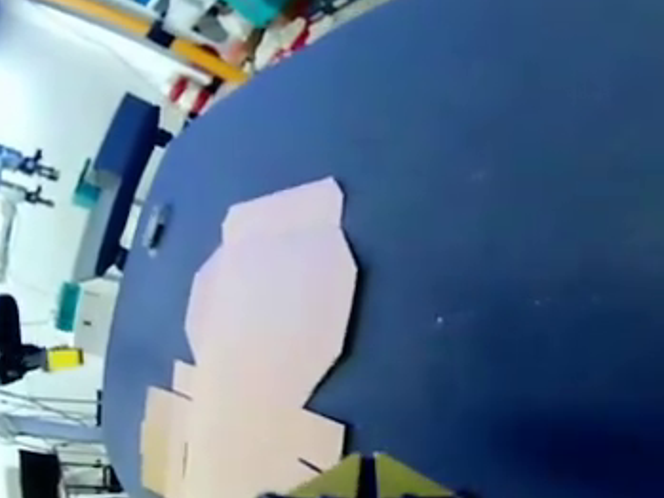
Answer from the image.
The estimated depth of the spot at pixel (370,95) from the camera is 33.5 centimetres.
The estimated depth of the spot at pixel (86,238) from the camera is 176.7 centimetres.
The estimated depth of the spot at pixel (69,63) from the camera is 258.8 centimetres.
The estimated depth of the spot at pixel (269,42) from the camera is 245.7 centimetres.
The estimated depth of the spot at pixel (527,421) from the camera is 15.7 centimetres.
The estimated depth of the spot at pixel (351,88) from the camera is 36.2 centimetres.
The spot at pixel (400,434) is at a depth of 20.5 centimetres.
